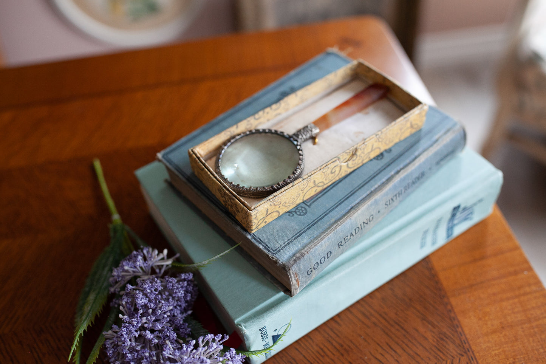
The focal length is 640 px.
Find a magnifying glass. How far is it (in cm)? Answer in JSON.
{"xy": [280, 149], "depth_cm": 42.9}
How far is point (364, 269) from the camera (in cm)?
42.1
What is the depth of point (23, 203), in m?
0.511
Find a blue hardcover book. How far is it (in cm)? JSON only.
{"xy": [328, 207], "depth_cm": 40.7}
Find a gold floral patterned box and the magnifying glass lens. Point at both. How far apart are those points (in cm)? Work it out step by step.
Gold floral patterned box: at (327, 147), depth ≈ 43.8 cm
Magnifying glass lens: at (259, 160), depth ≈ 42.3 cm
Difference across the image ≈ 4.7 cm
Depth difference = 43.8 − 42.3 = 1.5 cm
Straight-line distance = √(difference across the image² + depth difference²) = √(4.7² + 1.5²) = 4.9 cm
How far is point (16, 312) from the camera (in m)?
0.443
